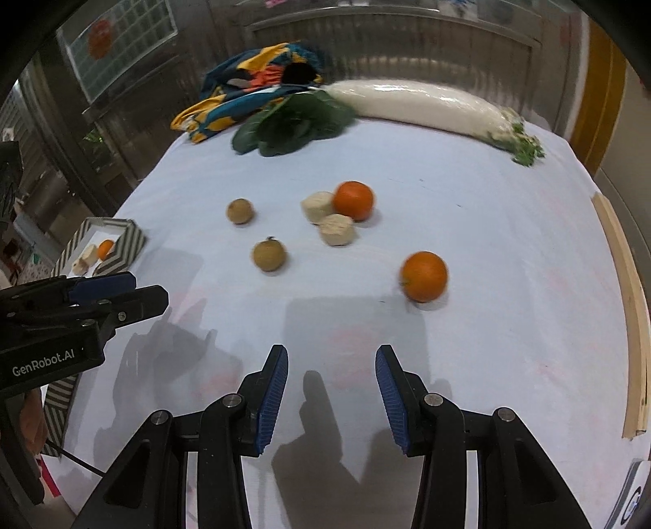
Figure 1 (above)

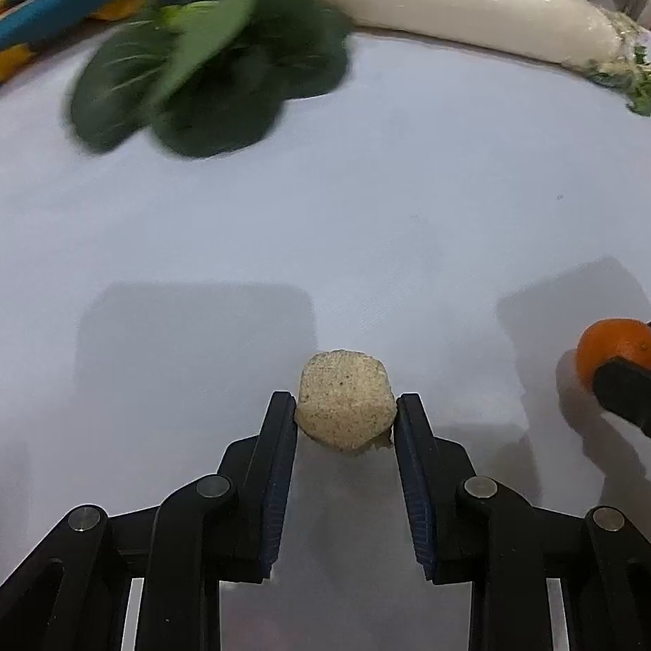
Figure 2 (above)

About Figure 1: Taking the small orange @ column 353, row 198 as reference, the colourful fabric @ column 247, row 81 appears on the left side in the photo.
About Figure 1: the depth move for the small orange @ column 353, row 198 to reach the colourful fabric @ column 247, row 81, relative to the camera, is farther
